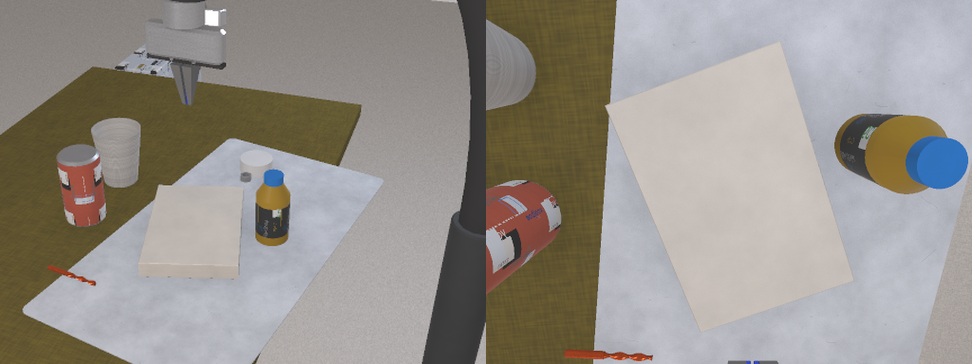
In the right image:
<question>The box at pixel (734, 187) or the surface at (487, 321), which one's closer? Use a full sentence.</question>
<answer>Weighing the surface at (487, 321) against the box at pixel (734, 187) for camera distance, the nearer is the box at pixel (734, 187).</answer>
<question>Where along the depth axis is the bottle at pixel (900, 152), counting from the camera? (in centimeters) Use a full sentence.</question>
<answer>The bottle at pixel (900, 152) has a depth from the camera of 22.6 centimeters.</answer>
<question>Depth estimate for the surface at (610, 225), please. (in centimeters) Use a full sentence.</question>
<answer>Seen from the camera, the surface at (610, 225) lies at a depth of 33.1 centimeters.</answer>
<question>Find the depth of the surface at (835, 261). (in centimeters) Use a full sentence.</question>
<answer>The distance between the lens and the surface at (835, 261) is 31.7 centimeters.</answer>
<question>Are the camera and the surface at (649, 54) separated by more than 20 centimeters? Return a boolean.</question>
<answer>true</answer>
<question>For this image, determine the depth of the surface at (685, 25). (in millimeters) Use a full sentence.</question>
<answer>The depth of the surface at (685, 25) is 298 millimeters.</answer>
